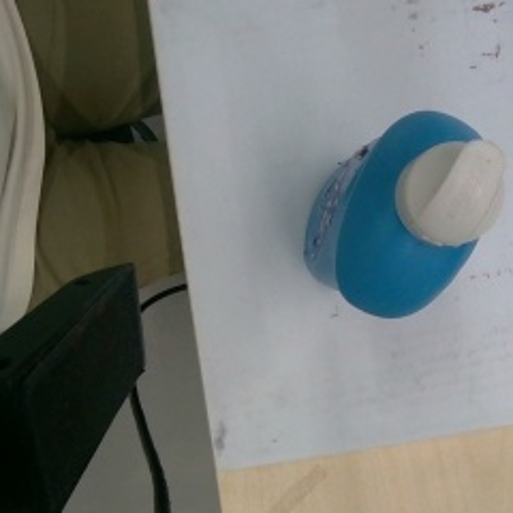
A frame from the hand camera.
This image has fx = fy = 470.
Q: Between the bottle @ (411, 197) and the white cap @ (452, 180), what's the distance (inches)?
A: 0.5 inches
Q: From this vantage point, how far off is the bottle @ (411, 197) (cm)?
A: 14.6 centimeters
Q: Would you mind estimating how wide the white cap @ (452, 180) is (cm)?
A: 3.2 centimeters
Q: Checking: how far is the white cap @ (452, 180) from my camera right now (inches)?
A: 5.4 inches
